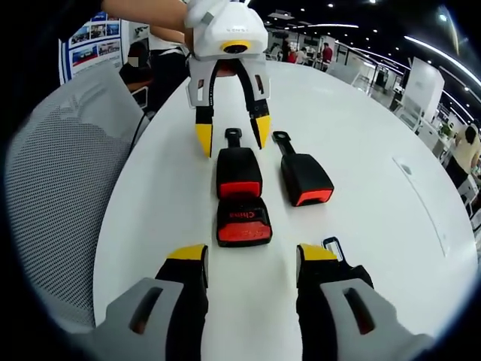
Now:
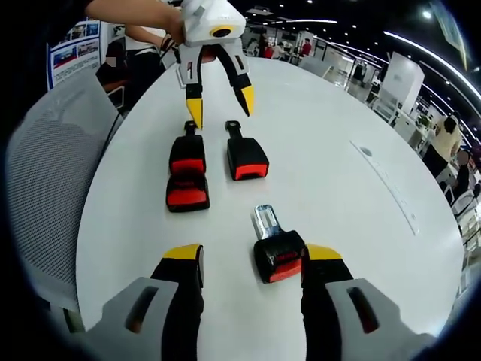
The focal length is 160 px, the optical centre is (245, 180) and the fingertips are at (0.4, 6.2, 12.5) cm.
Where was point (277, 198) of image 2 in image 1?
[340, 227]
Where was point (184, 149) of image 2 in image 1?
[233, 167]
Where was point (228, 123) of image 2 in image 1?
[275, 134]
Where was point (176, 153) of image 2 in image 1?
[224, 171]
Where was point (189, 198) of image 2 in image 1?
[249, 234]
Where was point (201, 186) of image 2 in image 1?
[262, 218]
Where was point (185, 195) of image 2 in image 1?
[244, 230]
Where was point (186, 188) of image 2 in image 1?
[245, 221]
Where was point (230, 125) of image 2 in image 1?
[278, 136]
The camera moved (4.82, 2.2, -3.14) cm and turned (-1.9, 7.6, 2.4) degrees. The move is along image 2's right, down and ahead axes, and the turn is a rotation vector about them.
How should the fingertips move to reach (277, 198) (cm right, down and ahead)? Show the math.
Same point in image 1: (340, 227)
Lens distortion: too large to triangulate
Depth by eye ≈ 20.6 cm
Right of the camera ≈ 4.2 cm
Down from the camera ≈ 2.5 cm
From the fingertips = (right, down, depth) - fingertips = (4.2, 2.5, 20.6) - (0.4, 6.2, 12.5) = (3.8, -3.7, 8.1) cm
Between the fingers? no
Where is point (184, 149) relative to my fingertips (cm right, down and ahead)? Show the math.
Same point in image 1: (233, 167)
Lens distortion: too large to triangulate
Depth by eye ≈ 20.3 cm
Right of the camera ≈ -8.3 cm
Down from the camera ≈ -4.2 cm
From the fingertips = (right, down, depth) - fingertips = (-8.3, -4.2, 20.3) - (0.4, 6.2, 12.5) = (-8.7, -10.4, 7.8) cm
Between the fingers? no
